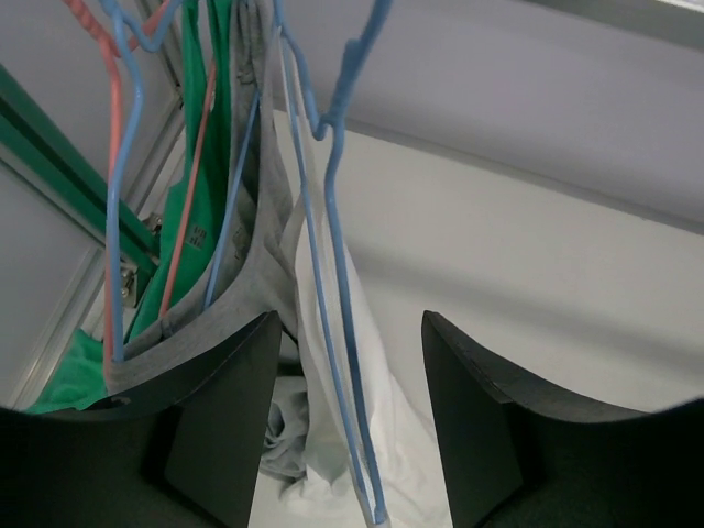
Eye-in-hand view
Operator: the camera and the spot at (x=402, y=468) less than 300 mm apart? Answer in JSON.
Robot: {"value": false}
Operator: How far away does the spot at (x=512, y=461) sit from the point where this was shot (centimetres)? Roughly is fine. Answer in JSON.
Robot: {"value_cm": 7}
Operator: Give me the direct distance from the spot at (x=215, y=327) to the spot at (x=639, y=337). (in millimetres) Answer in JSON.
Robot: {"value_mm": 585}
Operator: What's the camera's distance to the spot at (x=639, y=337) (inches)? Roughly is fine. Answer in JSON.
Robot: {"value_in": 23}
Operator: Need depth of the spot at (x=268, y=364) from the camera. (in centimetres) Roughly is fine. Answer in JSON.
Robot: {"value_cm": 13}
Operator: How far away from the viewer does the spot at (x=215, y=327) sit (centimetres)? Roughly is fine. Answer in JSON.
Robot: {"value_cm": 24}
